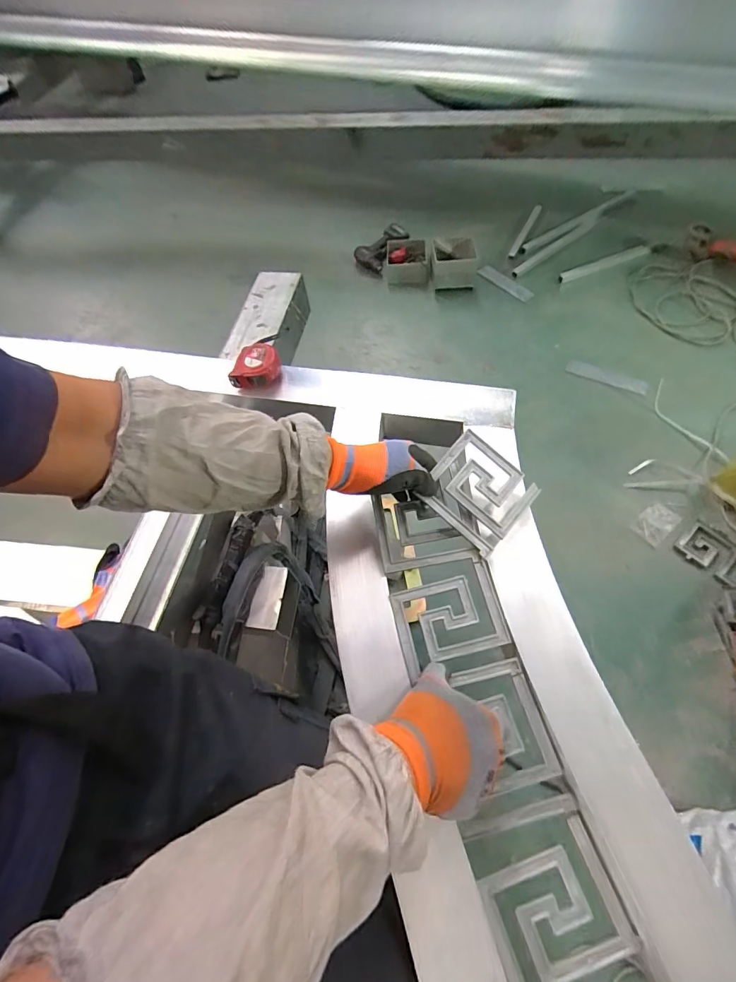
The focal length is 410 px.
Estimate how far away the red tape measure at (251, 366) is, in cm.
64.6
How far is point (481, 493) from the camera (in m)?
0.496
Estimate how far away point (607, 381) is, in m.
1.301
